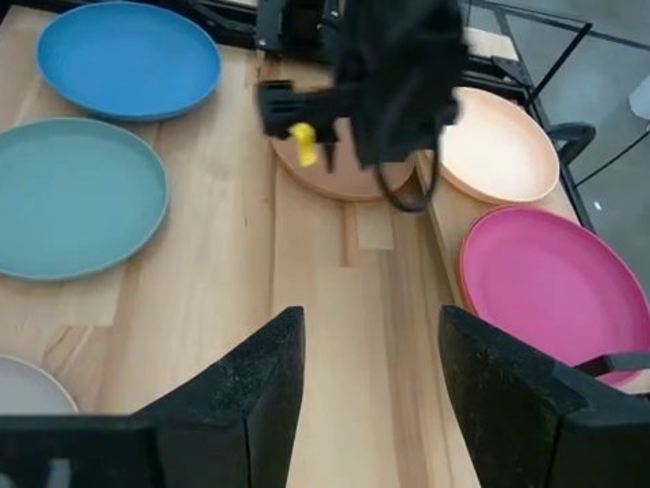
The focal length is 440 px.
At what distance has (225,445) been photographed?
51 millimetres

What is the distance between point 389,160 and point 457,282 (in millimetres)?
155

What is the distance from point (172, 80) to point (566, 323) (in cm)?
51.2

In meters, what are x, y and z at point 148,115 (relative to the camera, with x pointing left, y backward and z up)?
(0.189, -0.473, 0.137)

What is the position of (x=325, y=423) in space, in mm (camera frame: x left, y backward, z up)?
(-1, -379, -156)

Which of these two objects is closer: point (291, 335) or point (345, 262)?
point (291, 335)

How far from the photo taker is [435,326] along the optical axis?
0.45 m

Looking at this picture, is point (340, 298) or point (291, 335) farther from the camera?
point (340, 298)

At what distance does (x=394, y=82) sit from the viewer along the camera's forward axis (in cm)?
27.6

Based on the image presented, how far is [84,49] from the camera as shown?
0.52 m

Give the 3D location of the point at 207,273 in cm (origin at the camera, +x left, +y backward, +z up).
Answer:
(11.2, -42.5, -2.8)

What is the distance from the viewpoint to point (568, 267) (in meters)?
0.46

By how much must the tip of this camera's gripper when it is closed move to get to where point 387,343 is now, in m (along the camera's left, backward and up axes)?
(-0.049, -0.323, -0.079)

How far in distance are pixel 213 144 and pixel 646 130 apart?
8.751 ft

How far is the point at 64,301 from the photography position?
1.244 feet

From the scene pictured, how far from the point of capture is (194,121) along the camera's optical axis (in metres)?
0.52

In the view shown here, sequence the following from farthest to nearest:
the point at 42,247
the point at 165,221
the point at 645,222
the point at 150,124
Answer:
1. the point at 645,222
2. the point at 150,124
3. the point at 165,221
4. the point at 42,247

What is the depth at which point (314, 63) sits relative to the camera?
0.62 m

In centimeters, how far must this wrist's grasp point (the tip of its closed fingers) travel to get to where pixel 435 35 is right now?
20.4

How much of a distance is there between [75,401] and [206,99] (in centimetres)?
36.2

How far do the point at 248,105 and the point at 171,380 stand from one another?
343 mm

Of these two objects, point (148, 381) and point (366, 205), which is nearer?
point (148, 381)

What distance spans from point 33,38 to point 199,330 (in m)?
0.42

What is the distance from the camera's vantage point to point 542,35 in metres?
2.62

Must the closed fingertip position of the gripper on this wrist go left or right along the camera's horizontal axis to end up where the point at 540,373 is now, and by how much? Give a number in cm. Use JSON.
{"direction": "right", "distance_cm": 2.2}

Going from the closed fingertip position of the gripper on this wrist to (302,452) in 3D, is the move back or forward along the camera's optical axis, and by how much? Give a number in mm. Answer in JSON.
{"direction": "forward", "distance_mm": 254}

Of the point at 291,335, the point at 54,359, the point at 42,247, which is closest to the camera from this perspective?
the point at 291,335
